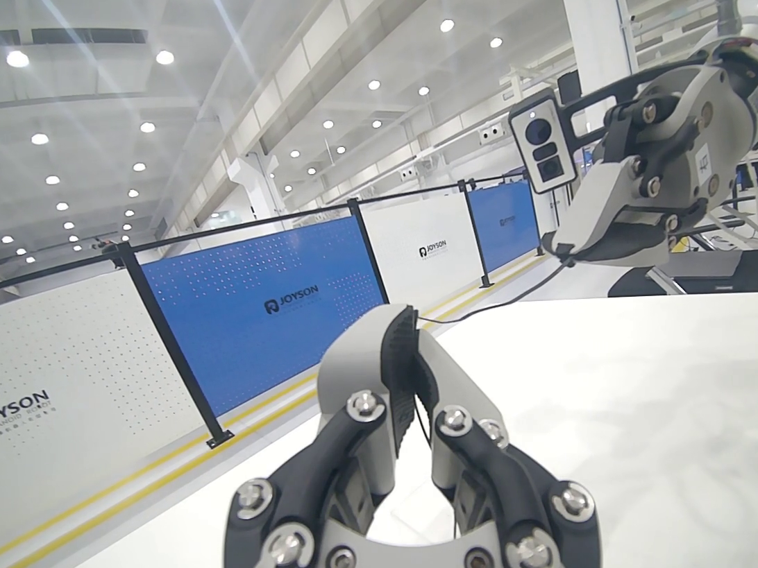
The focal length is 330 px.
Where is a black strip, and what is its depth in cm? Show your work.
Location: (132, 265)
Endpoints: (122, 243), (222, 442)
Span in the image = sqrt((222 - 122)^2 + (442 - 243)^2) = 223 px
Actual span: about 115.2 cm
Distance = focal length * actual span / span in the image = 330 * 115.2 / 223 = 170.5 cm
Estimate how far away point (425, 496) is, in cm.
29.2
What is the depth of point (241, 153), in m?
5.40
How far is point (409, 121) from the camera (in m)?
5.84
